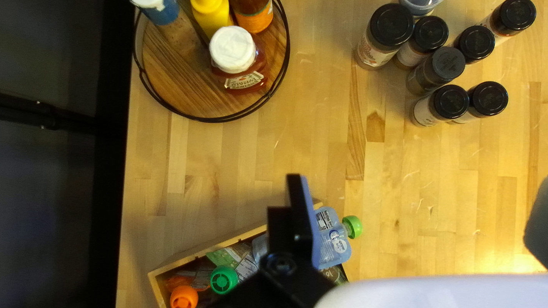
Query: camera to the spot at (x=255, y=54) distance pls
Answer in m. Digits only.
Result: 0.488
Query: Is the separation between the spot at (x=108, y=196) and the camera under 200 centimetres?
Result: yes
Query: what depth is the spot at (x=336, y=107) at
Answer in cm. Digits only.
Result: 64.2
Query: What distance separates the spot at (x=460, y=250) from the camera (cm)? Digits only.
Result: 62.5
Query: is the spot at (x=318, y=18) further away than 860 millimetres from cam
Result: no
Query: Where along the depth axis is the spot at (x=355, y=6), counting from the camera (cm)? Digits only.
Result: 64.8
